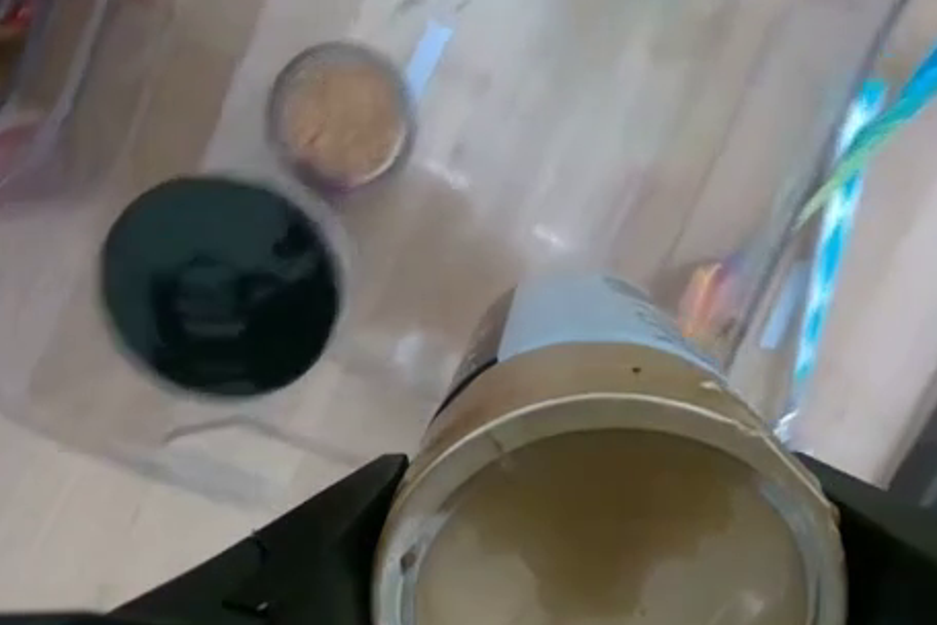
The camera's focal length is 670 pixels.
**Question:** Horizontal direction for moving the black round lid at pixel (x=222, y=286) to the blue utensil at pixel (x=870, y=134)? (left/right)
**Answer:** right

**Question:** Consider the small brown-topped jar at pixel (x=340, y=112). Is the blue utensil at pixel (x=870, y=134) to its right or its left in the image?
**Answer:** right

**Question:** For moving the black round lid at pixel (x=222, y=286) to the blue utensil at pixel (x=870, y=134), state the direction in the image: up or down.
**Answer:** up

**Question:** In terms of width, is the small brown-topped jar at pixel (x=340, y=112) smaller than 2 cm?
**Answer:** No.

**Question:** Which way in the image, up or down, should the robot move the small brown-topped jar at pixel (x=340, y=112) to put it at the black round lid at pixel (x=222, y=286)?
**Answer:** down

